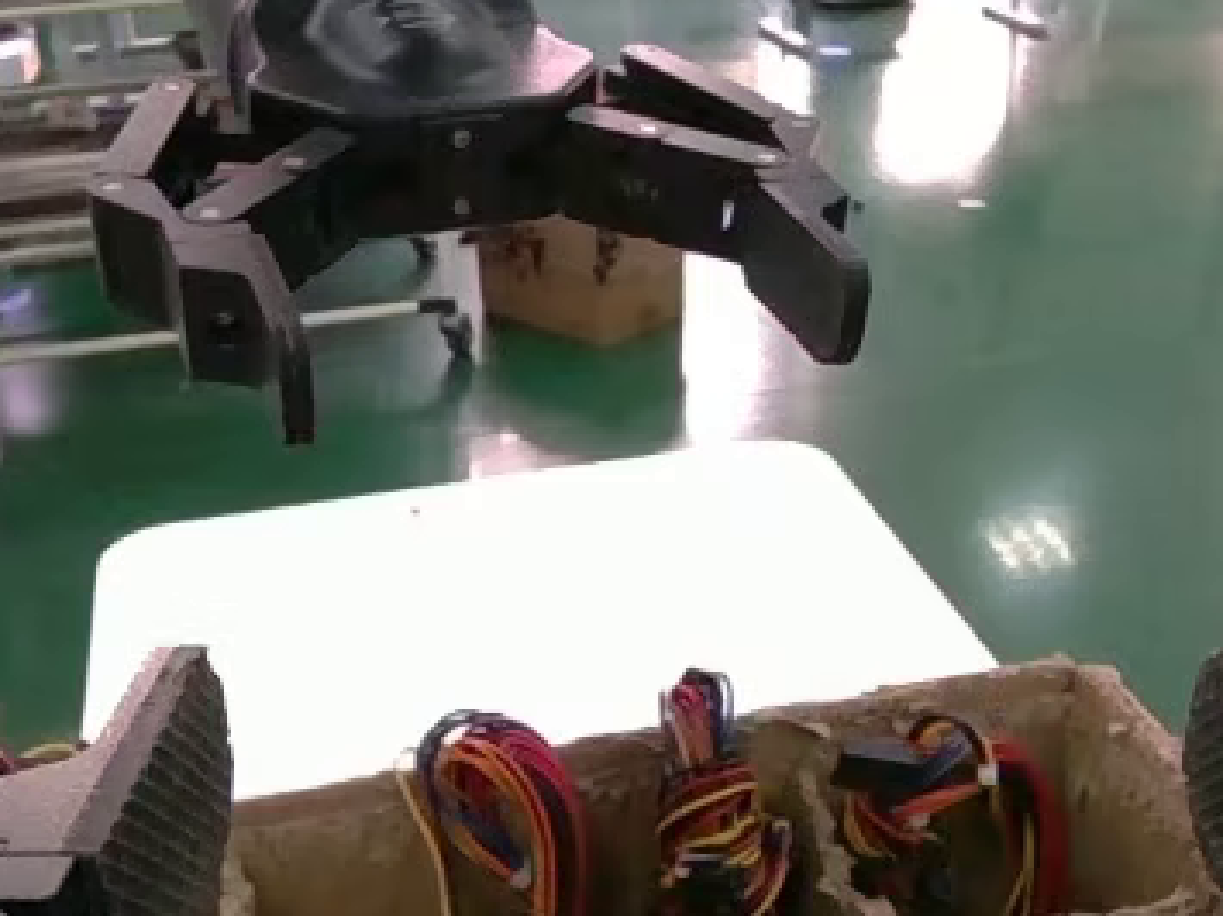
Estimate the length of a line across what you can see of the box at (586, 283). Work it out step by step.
Physical size ≈ 47.1 cm
Edge pixels: (482, 258), (679, 307)
Size in pixels = √((679 - 482)² + (307 - 258)²) = 203 px
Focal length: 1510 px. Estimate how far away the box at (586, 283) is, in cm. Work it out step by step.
Distance from the camera = focal length × physical size / size in pixels = 1510 × 47.1 / 203 = 350.3 cm
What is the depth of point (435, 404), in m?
3.123
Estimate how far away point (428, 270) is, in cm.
354.0
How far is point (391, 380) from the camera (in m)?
3.216
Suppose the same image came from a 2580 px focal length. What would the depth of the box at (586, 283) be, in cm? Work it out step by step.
Distance from the camera = focal length × physical size / size in pixels = 2580 × 47.1 / 203 = 598.6 cm
